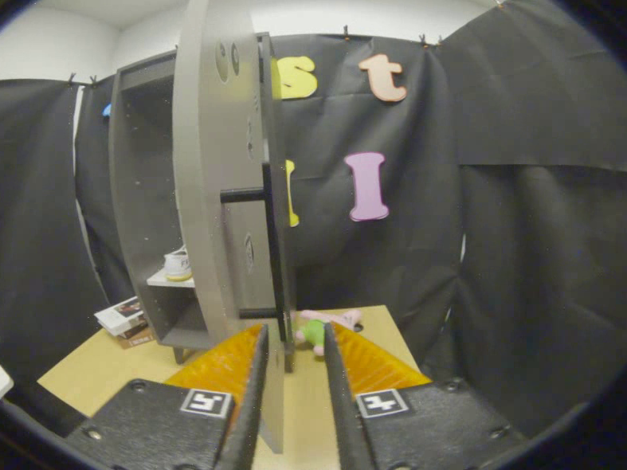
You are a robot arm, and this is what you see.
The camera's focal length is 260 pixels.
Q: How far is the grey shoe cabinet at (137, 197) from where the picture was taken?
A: 531 millimetres, roughly.
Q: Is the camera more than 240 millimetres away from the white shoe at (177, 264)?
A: yes
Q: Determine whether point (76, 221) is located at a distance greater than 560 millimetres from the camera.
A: yes
